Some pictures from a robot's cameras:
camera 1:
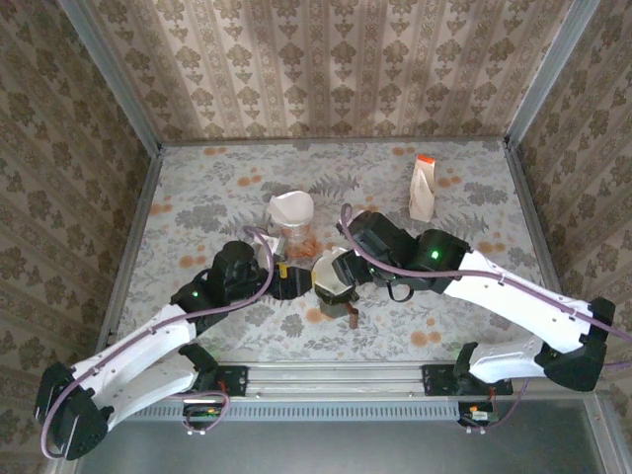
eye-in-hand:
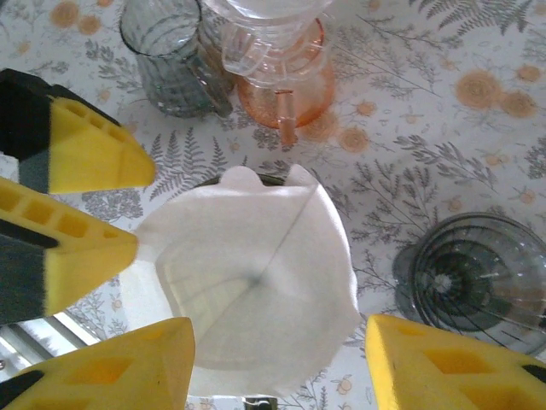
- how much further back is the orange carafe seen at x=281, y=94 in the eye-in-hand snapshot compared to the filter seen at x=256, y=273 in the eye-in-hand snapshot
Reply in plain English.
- Roughly 9.7 cm.
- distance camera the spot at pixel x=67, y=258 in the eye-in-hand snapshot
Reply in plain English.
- Roughly 11.6 cm from the viewpoint.
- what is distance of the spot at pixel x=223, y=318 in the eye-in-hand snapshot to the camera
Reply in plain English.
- Estimated at 18.3 cm.
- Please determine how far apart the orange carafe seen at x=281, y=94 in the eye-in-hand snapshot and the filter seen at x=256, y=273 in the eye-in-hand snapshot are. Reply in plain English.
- It's about 16.8 cm.
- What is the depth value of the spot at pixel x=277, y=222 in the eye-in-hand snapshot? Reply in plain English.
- I'd estimate 16.8 cm.
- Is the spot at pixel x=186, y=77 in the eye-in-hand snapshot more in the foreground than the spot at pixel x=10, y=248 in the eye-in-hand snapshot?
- nope
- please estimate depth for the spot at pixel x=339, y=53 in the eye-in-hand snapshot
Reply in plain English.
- It's 37.5 cm away.
